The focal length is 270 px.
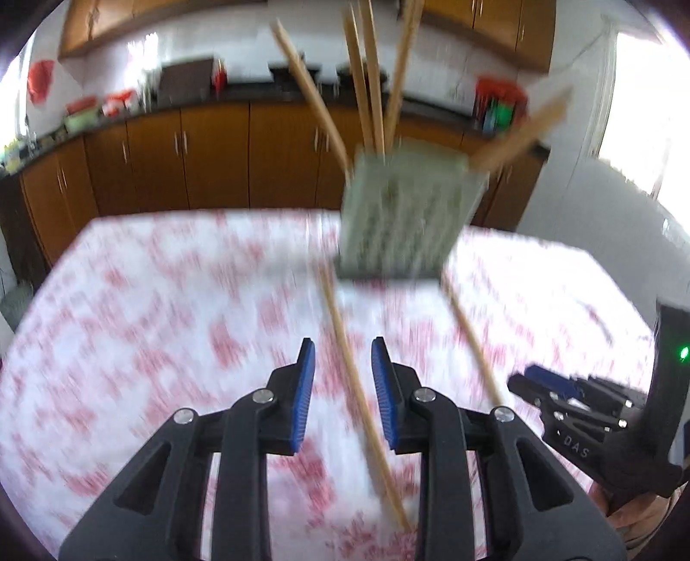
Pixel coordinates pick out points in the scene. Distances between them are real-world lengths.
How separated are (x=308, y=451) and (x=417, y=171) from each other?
0.225 m

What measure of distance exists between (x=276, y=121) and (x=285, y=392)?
131.3cm

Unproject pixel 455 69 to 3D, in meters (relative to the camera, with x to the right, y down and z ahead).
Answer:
(0.809, -1.540, 1.331)

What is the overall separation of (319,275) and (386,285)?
7.4 cm

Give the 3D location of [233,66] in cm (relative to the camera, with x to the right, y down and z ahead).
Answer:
(-71.2, -139.6, 118.0)

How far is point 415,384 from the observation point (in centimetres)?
8.7

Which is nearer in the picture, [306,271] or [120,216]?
[306,271]

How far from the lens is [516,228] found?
1.682 m

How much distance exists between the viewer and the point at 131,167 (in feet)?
3.383

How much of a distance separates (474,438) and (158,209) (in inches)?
67.76

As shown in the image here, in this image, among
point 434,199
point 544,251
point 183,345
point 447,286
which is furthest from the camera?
point 544,251

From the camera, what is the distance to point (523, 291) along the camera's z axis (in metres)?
0.327

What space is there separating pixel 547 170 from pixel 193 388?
81.86 inches

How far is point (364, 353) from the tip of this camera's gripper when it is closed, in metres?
0.094

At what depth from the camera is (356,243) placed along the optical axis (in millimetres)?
248

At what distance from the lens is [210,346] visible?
198 mm

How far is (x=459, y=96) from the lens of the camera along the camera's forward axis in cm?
148.0

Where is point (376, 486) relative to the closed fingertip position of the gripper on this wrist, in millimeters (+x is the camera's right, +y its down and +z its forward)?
(22, 101, 6)

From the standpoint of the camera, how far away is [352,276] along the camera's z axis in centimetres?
27.7

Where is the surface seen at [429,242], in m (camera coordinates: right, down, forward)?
(0.087, -0.040, 0.259)

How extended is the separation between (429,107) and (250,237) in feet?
6.069

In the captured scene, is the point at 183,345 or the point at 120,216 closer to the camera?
the point at 183,345

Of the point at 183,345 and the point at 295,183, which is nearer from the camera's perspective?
the point at 183,345

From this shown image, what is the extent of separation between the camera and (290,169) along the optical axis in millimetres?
1261

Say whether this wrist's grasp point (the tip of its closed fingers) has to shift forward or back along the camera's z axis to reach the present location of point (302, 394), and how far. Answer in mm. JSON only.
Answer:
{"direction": "back", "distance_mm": 45}

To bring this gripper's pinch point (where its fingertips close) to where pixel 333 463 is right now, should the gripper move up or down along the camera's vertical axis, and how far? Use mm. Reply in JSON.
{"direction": "down", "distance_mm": 87}

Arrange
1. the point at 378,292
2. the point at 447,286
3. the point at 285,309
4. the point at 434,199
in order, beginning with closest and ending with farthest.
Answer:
the point at 434,199
the point at 285,309
the point at 378,292
the point at 447,286
